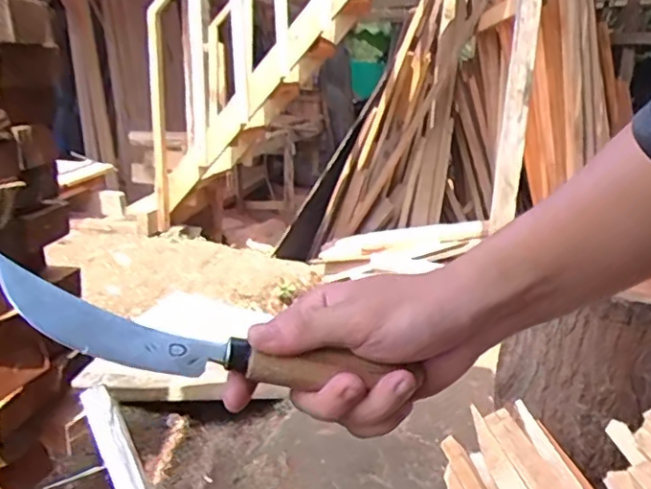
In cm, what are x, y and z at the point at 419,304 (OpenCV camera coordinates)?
(4.6, 2.9, 29.0)

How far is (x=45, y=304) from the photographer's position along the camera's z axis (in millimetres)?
283

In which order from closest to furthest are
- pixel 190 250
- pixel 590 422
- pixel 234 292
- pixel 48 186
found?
pixel 590 422
pixel 48 186
pixel 234 292
pixel 190 250

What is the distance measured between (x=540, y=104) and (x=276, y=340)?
2504mm

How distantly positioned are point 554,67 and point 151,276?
1.905 metres

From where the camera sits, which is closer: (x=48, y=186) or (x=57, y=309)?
(x=57, y=309)

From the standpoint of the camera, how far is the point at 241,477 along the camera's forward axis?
1389mm

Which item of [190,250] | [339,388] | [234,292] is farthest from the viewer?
[190,250]

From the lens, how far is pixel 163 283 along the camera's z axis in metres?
2.325

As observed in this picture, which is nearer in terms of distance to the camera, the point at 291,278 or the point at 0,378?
the point at 0,378

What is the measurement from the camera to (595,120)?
102.21 inches

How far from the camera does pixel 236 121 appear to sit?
2.852 meters

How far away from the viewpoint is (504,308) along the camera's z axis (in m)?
0.306

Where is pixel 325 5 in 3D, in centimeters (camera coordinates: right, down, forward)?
(0.0, -108.8, 271.8)

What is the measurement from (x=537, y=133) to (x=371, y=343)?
7.973 feet

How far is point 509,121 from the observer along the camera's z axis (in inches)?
96.43

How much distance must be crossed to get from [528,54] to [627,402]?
1.830 metres

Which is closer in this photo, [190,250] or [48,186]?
[48,186]

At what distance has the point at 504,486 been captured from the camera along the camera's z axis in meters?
0.651

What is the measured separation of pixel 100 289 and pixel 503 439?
6.098 feet

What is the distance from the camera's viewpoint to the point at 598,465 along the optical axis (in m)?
0.902

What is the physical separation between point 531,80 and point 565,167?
1.529 feet

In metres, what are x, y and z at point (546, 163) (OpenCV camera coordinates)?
(0.989, -0.363, 2.605)
